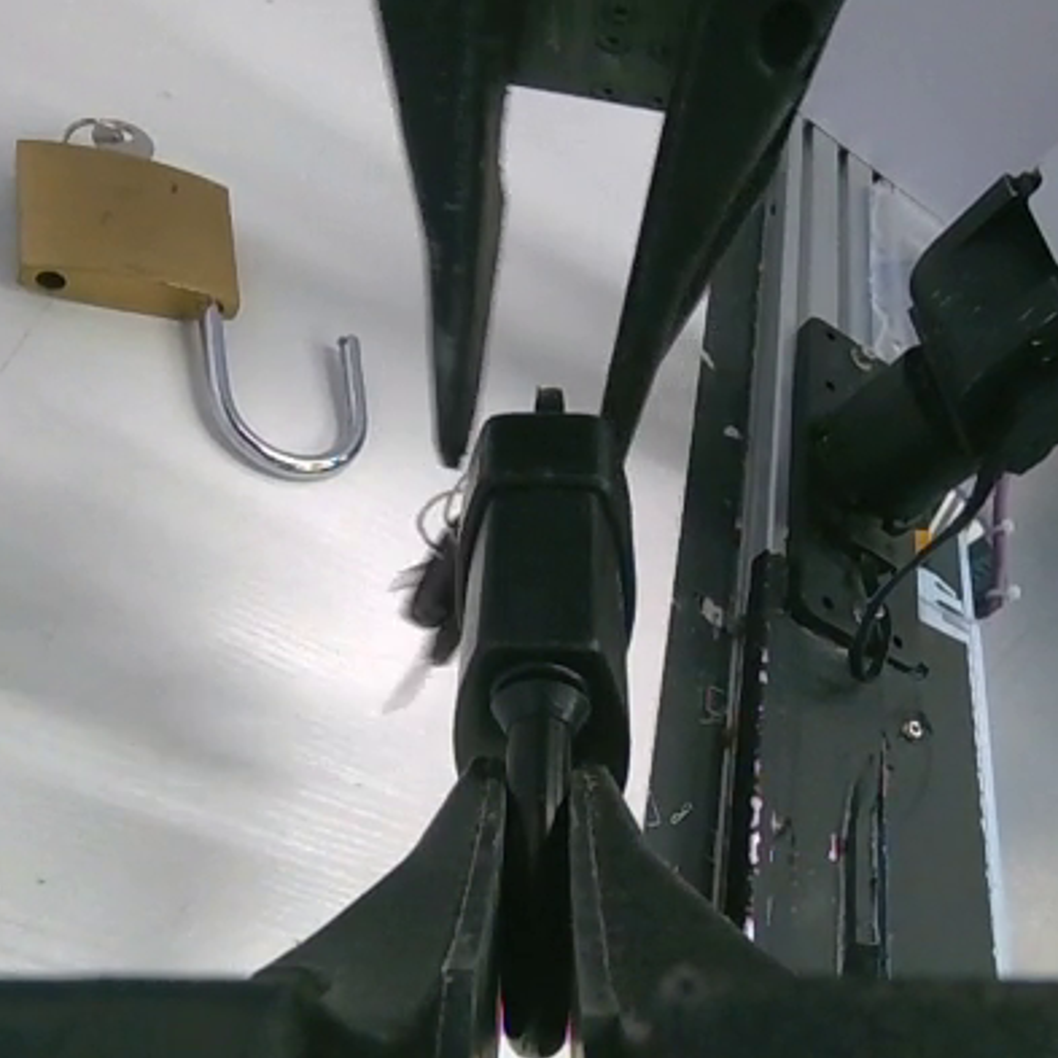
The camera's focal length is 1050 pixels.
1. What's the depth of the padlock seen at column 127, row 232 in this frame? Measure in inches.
About 13.0 in.
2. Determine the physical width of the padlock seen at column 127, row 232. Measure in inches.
Probably around 2.6 in.
